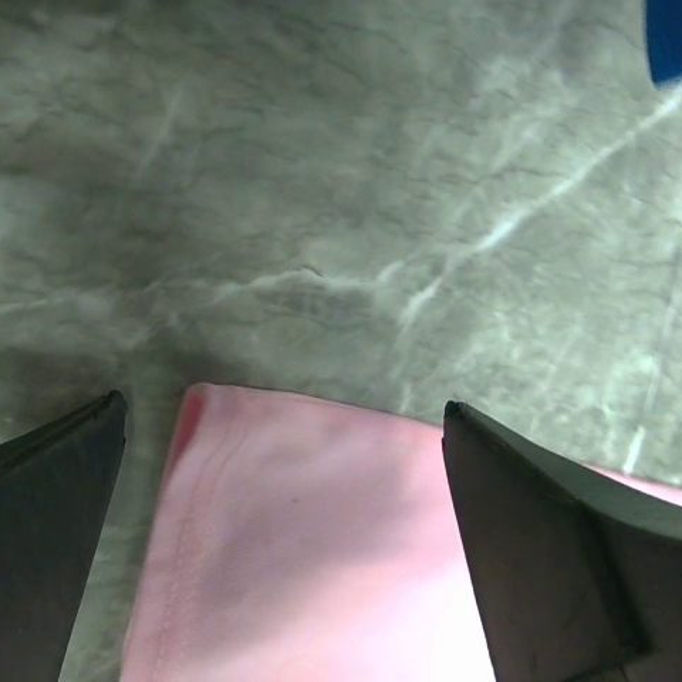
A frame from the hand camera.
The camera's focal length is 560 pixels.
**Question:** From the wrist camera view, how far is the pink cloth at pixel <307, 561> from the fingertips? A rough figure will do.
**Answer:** 7 centimeters

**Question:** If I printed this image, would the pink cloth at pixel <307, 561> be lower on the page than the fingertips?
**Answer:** yes

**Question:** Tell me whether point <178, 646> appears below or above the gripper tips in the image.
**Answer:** below

